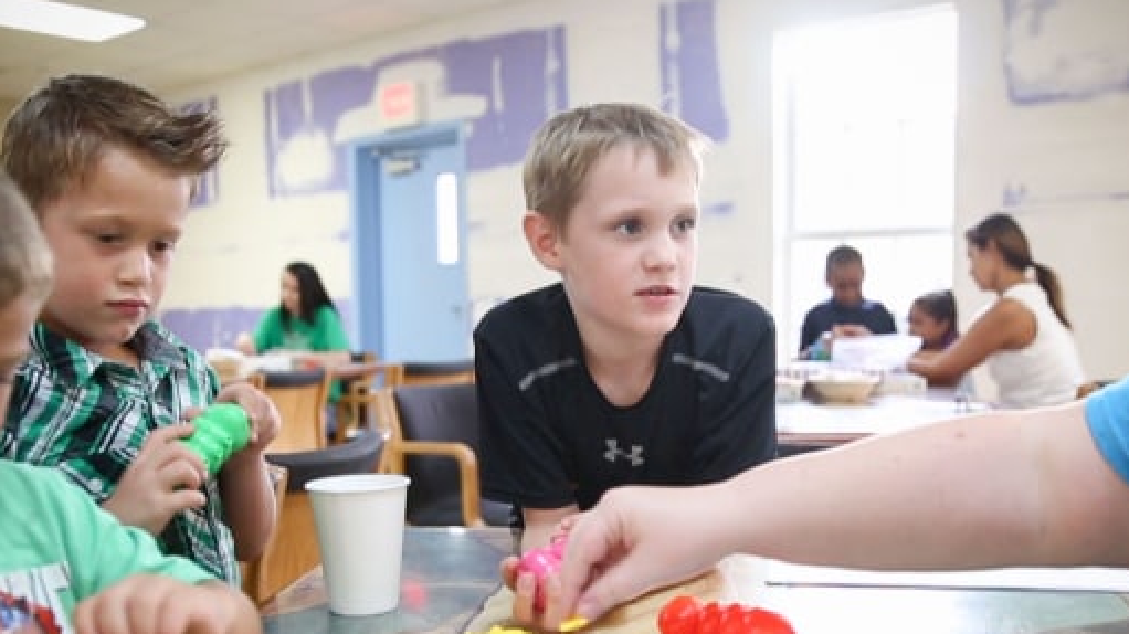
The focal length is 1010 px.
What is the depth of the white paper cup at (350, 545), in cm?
107.8
